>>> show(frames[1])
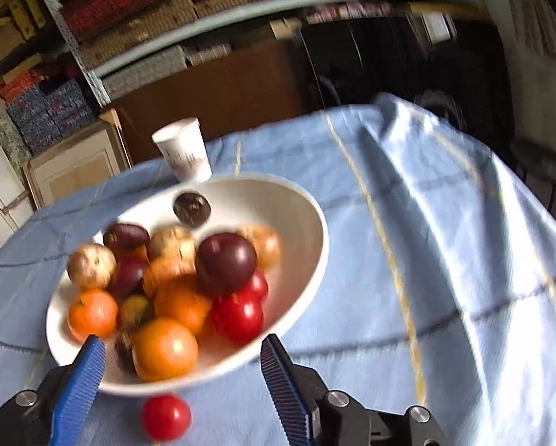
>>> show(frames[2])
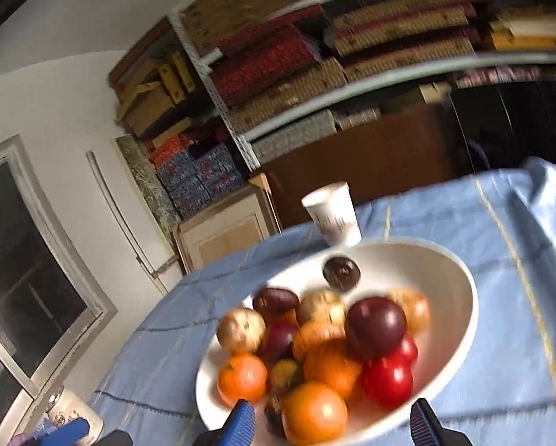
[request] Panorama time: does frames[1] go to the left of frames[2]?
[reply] No
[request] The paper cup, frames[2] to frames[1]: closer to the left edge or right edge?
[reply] Left edge
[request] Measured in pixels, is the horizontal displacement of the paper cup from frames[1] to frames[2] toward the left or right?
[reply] Right
